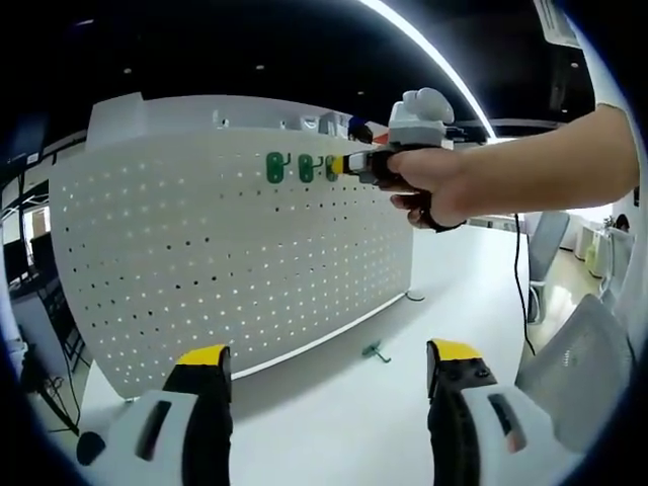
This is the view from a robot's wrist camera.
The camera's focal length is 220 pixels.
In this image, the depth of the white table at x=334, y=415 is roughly 224 mm.
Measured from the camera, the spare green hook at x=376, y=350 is 348 mm away.
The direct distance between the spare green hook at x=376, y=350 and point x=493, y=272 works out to 605 mm.
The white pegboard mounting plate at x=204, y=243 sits 237 mm from the camera.
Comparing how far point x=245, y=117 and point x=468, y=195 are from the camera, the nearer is point x=468, y=195.
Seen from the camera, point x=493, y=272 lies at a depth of 618 mm.
